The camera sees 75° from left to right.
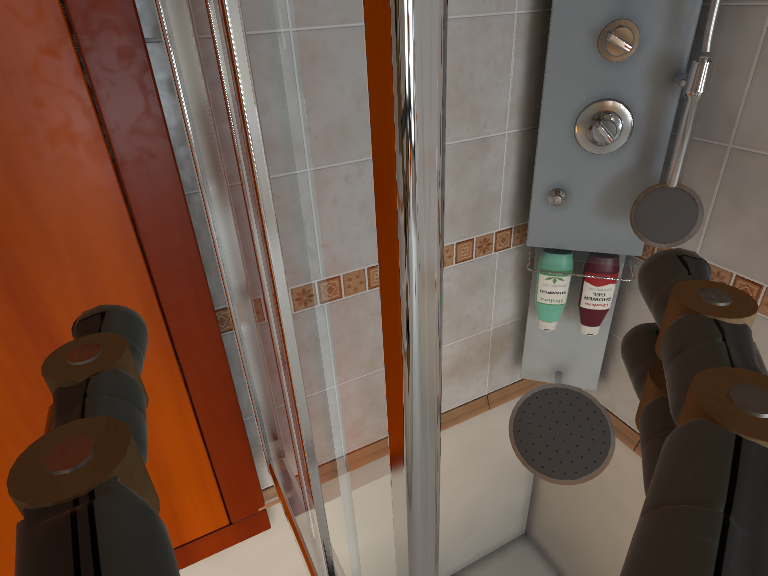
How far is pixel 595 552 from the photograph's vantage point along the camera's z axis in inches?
56.06

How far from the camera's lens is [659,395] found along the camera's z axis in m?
0.10

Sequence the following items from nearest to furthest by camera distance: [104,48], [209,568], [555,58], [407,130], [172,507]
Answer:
[407,130] < [104,48] < [555,58] < [172,507] < [209,568]

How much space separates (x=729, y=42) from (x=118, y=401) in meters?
0.98

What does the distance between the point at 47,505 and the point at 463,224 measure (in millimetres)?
969

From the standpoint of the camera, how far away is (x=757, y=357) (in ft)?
0.28

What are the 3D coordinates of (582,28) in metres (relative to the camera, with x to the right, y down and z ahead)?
(0.319, -0.417, 0.803)

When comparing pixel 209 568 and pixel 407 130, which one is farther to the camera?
pixel 209 568

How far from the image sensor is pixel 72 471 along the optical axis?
0.07 m

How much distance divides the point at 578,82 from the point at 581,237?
0.29 metres

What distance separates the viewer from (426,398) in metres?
0.24

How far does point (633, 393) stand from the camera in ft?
3.72

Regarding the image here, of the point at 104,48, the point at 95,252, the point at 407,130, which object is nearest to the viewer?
the point at 407,130

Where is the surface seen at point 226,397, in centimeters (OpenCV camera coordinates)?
(-28.5, 19.8, 90.4)

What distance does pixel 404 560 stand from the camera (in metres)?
0.32

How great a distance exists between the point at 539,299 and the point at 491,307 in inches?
4.93

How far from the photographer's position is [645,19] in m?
0.77

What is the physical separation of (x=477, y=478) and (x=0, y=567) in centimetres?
110.4

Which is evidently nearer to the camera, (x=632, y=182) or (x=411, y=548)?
(x=411, y=548)

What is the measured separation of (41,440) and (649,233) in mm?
920

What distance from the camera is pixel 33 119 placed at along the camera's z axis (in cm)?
60.1

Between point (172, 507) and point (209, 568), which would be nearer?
point (172, 507)

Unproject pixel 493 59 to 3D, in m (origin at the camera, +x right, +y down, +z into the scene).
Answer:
(0.191, -0.398, 0.870)
